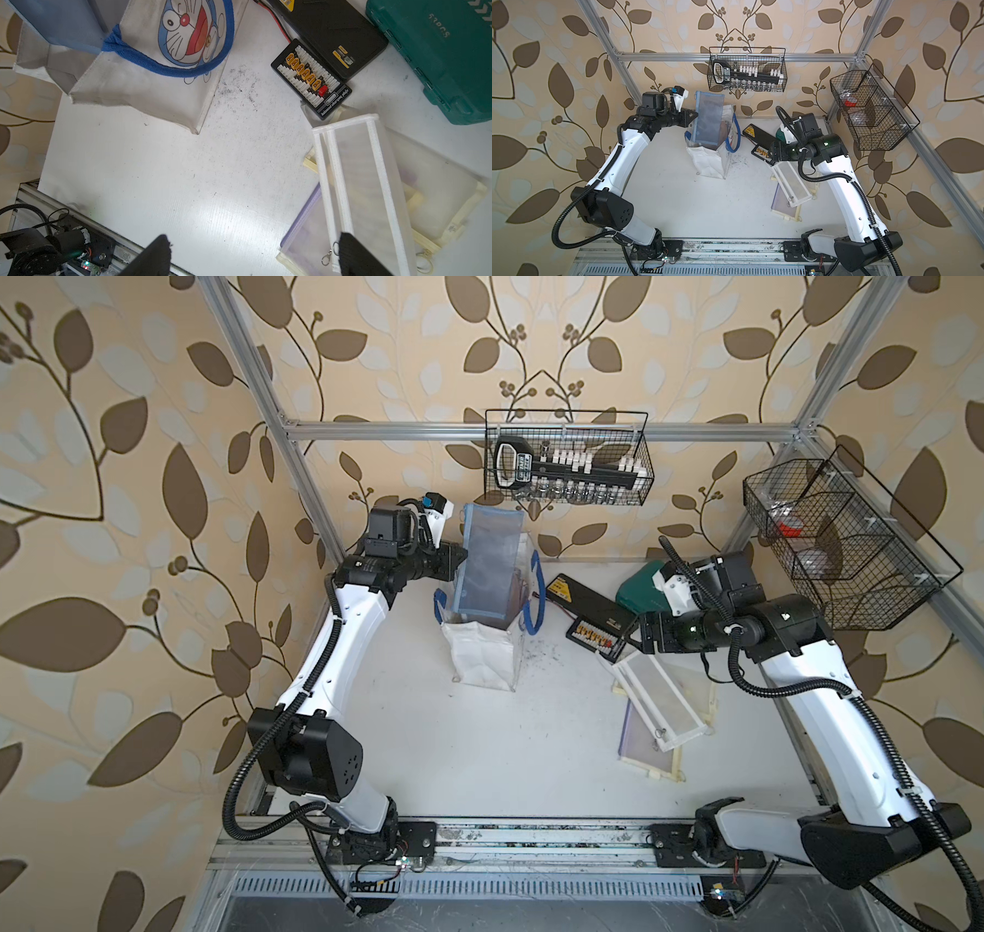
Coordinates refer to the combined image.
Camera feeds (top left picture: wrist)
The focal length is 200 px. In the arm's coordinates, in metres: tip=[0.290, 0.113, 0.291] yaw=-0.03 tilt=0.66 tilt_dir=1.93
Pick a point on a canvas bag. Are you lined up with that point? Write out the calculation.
Canvas bag: pixel (146, 84)
Spot straight below the gripper: (294, 187)
Gap right in the picture: about -0.204 m
Gap up in the picture: about 0.148 m
Picture right, in the arm's axes = (cos(yaw), sin(yaw)) = (cos(-0.03), sin(-0.03)) = (1.000, -0.030)
Picture up, in the arm's axes = (-sin(yaw), cos(yaw)) = (0.030, 1.000)
Move = gap right * picture right + gap up * picture up = -0.204 * (1.000, -0.030) + 0.148 * (0.030, 1.000) = (-0.200, 0.154) m
Goal = tip + move = (0.290, 0.113) + (-0.200, 0.154) = (0.090, 0.267) m
Length of the move = sqrt((-0.200)^2 + 0.154^2) = 0.252 m
Lined up (within 0.02 m)? 0.252 >= 0.02, so no
